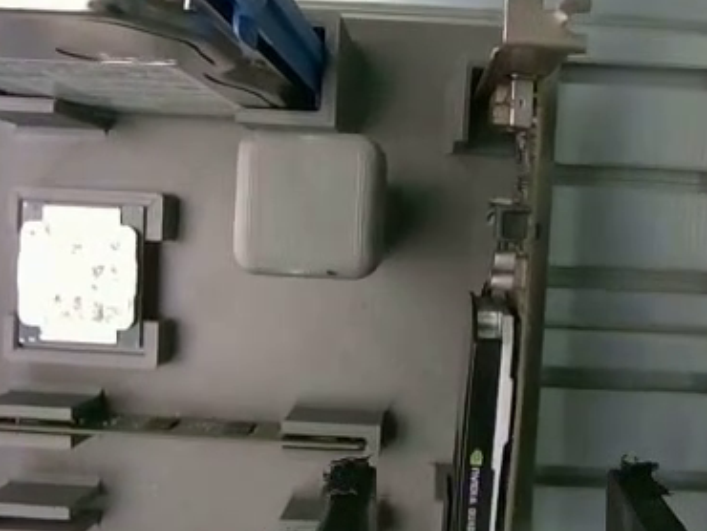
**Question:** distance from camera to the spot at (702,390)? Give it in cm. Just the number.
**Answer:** 28

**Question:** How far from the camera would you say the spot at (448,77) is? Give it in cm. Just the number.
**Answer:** 28

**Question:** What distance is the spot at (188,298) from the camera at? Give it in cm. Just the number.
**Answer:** 30

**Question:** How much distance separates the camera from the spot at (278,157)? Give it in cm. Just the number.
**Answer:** 15

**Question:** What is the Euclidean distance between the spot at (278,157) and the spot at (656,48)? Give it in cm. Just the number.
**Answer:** 19

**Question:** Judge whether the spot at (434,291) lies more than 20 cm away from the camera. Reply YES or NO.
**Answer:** YES

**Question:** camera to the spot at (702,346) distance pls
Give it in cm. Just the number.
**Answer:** 28

